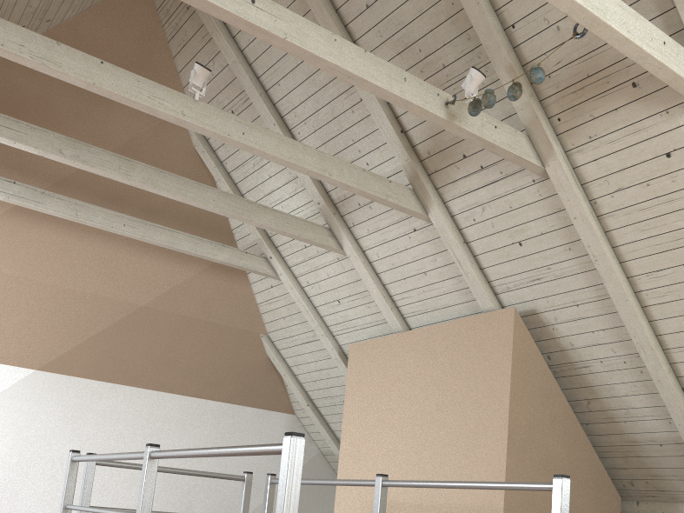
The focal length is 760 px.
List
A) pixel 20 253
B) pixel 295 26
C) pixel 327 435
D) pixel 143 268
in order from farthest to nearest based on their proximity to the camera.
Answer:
pixel 327 435
pixel 143 268
pixel 20 253
pixel 295 26

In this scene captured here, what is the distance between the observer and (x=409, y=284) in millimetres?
3451

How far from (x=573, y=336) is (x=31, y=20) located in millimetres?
2497

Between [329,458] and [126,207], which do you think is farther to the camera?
[329,458]

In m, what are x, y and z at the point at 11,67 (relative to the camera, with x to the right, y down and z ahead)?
(-1.41, -0.79, 3.52)

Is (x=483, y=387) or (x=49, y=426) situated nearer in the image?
(x=483, y=387)

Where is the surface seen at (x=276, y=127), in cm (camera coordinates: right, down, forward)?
(-28, -55, 345)

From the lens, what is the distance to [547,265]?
9.42 feet

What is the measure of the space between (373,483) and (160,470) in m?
0.91

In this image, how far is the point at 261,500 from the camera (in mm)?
4580

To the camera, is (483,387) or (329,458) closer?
(483,387)

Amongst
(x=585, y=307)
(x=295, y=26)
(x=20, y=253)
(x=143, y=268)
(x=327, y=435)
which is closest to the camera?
(x=295, y=26)

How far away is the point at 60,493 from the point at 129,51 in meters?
2.23

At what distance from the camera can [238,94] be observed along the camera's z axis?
3581 mm

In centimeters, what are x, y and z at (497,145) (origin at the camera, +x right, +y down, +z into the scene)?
(50, -35, 251)

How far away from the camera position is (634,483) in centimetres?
312

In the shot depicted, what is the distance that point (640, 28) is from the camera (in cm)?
199

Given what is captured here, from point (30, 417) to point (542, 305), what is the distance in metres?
2.69

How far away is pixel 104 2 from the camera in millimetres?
3574

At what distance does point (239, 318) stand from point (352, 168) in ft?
5.77

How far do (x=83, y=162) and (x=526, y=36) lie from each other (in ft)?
5.40

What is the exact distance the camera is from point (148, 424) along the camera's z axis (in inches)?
170

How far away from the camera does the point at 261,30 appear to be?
209 centimetres
